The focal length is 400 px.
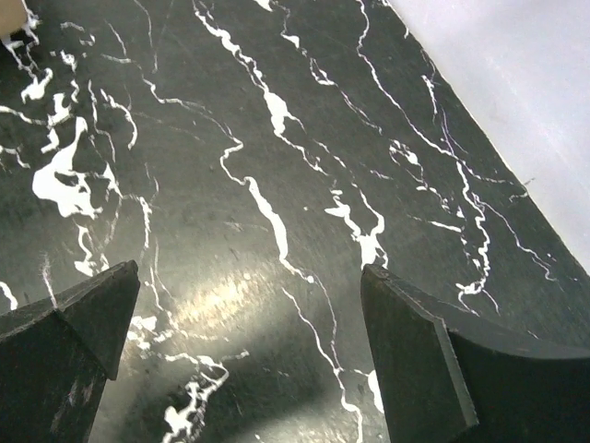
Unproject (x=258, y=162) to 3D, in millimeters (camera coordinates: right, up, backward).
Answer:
(-21, 33, -225)

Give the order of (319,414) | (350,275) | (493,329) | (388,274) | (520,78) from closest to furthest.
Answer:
1. (493,329)
2. (388,274)
3. (319,414)
4. (350,275)
5. (520,78)

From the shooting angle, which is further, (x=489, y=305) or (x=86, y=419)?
(x=489, y=305)

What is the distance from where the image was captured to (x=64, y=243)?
0.19 meters

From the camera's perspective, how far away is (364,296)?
14.6cm

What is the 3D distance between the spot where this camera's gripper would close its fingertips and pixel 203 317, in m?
0.06

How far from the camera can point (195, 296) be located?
0.20 meters

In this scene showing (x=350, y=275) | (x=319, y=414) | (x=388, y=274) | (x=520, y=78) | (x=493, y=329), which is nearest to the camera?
(x=493, y=329)

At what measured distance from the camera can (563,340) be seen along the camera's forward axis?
0.23 meters

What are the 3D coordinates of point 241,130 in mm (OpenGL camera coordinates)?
(-31, 52, -229)

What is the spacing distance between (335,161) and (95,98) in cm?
14.2

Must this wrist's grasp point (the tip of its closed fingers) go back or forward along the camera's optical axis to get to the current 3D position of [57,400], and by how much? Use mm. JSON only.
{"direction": "back", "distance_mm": 59}

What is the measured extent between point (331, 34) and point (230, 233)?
0.15 meters

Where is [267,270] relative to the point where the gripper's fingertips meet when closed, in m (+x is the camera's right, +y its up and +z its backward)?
(0.004, -0.007, -0.060)

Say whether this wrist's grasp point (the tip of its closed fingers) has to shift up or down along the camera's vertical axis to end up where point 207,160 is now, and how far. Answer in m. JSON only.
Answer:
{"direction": "up", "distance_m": 0.053}

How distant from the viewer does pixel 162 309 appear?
0.19m

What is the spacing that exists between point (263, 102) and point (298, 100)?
21 mm

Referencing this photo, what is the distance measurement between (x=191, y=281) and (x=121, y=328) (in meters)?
0.07

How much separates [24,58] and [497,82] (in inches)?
11.36

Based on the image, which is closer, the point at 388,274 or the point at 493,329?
the point at 493,329

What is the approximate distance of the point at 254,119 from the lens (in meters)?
0.23

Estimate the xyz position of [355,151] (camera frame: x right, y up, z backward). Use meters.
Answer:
(0.035, 0.041, -0.238)

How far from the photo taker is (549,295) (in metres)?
0.23

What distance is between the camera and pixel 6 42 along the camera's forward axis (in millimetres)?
220

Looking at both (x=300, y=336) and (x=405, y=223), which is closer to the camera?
(x=300, y=336)

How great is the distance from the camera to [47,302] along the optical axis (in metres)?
0.10

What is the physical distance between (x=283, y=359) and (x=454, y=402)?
127 millimetres
